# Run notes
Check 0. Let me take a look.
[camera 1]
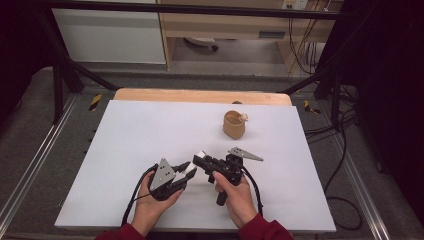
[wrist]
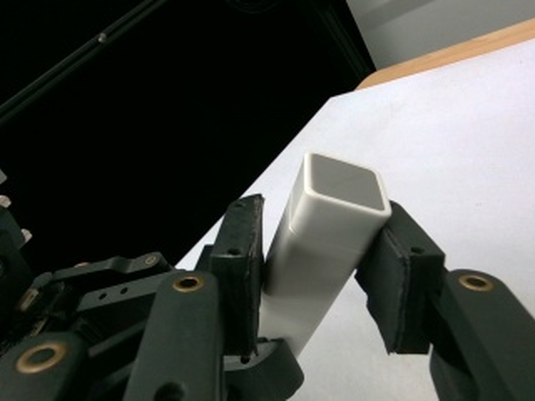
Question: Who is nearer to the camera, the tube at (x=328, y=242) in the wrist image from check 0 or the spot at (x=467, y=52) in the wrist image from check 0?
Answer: tube at (x=328, y=242) in the wrist image from check 0

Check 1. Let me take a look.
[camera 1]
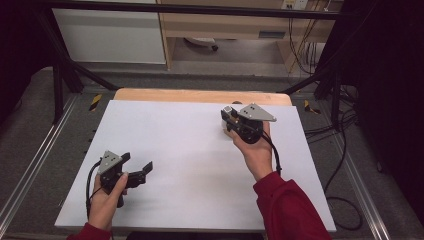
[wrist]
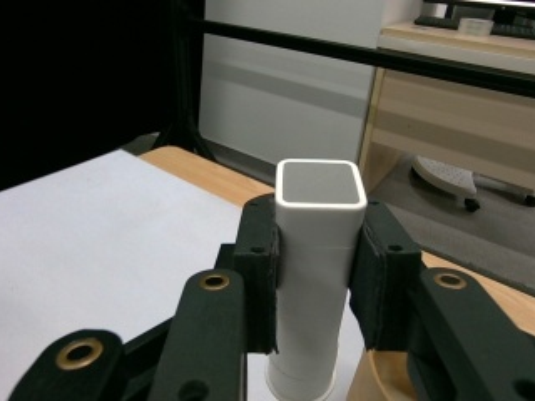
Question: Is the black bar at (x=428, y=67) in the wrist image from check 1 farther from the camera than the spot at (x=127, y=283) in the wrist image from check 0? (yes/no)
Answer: Yes

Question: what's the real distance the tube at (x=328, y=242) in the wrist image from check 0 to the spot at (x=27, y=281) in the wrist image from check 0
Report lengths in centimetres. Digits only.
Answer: 13.5

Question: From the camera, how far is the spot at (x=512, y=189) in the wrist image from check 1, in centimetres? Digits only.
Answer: 184.7

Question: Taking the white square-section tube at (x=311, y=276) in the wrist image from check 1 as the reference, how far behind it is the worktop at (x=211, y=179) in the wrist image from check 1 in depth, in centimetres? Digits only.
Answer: 48.8

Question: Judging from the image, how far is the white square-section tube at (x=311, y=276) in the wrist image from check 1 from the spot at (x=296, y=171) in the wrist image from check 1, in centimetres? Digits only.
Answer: 2.5

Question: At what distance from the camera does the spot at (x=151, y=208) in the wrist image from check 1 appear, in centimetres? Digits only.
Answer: 46.5

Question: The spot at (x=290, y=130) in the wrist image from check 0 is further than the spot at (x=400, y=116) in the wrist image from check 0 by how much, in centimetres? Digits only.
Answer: 102.7

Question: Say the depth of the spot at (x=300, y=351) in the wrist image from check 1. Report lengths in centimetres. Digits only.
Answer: 9.5

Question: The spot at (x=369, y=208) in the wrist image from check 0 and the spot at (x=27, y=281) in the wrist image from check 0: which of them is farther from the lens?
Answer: spot at (x=27, y=281) in the wrist image from check 0

